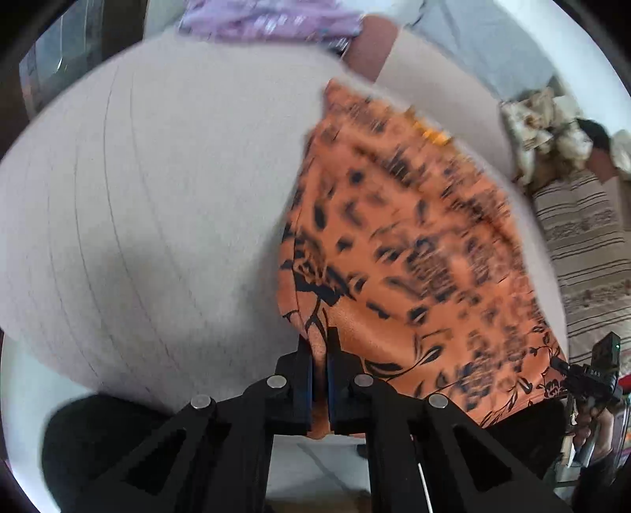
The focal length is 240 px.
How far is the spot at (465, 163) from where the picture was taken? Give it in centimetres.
40.1 centimetres.
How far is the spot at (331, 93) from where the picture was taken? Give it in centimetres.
30.5 centimetres.
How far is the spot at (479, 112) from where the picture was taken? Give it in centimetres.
52.2 centimetres.
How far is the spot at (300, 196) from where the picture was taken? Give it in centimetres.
20.6 centimetres.
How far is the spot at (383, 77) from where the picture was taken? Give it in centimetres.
49.5 centimetres.
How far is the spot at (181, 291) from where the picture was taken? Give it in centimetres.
15.1 centimetres.
